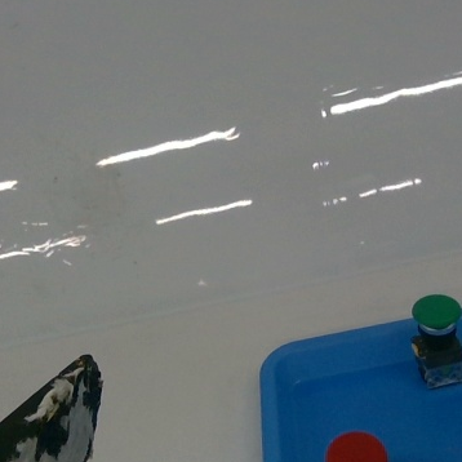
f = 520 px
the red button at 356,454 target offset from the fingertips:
Right: 2in, down: 8in and forward: 5in
